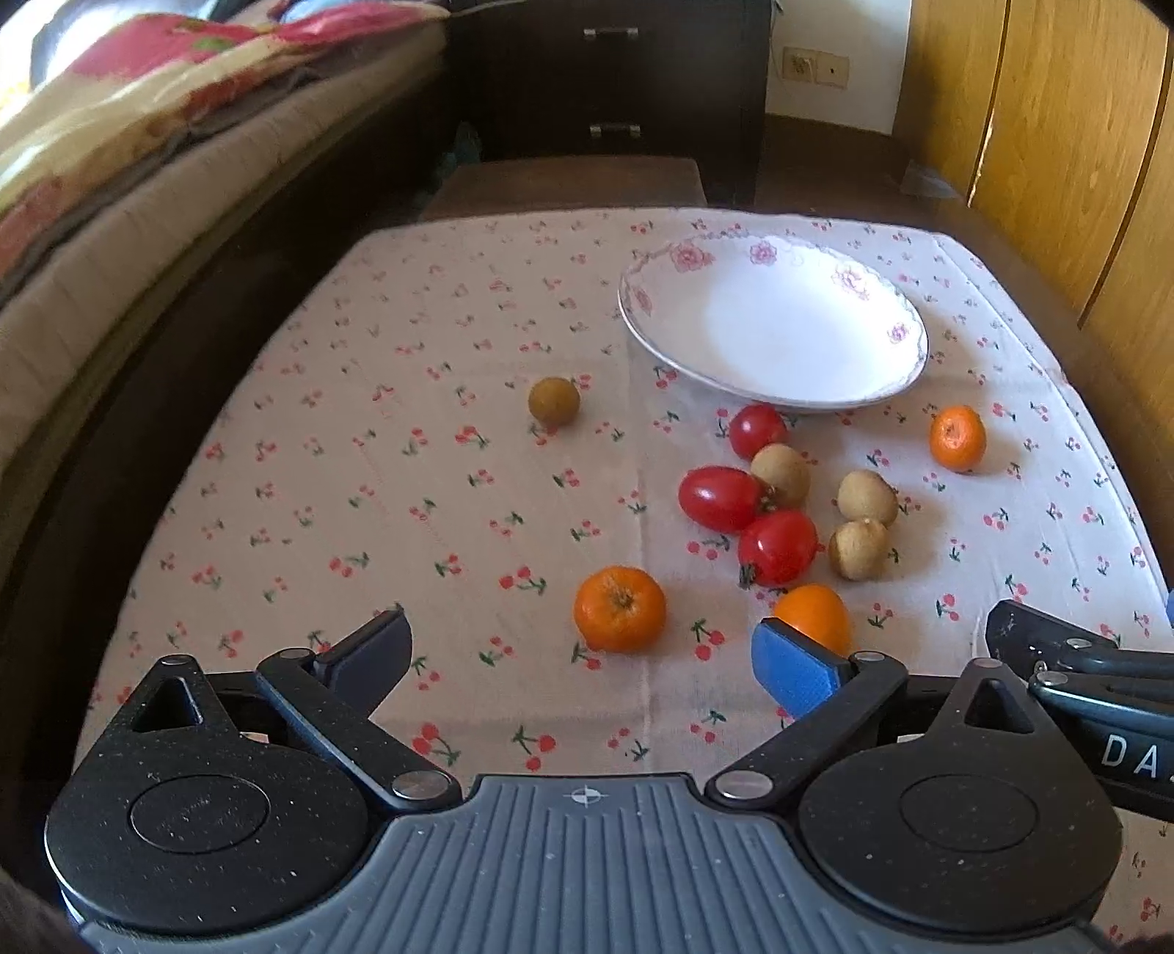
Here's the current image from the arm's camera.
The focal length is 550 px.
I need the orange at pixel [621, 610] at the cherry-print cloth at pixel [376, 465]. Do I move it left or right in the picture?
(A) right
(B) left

B

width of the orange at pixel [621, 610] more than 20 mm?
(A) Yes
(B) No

A

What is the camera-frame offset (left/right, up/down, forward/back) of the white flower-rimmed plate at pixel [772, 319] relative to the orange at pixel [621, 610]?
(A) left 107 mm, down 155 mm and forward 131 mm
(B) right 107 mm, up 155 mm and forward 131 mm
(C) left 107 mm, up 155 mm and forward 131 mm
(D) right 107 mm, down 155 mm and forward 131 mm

B

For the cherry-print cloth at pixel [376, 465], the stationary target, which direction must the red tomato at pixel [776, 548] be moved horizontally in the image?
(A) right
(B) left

B

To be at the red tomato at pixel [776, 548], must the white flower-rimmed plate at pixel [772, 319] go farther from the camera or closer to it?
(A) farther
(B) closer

B

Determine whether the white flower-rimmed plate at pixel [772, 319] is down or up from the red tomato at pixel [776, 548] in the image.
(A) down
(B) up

B

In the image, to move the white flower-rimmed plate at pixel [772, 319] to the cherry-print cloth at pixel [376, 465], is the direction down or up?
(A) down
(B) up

A

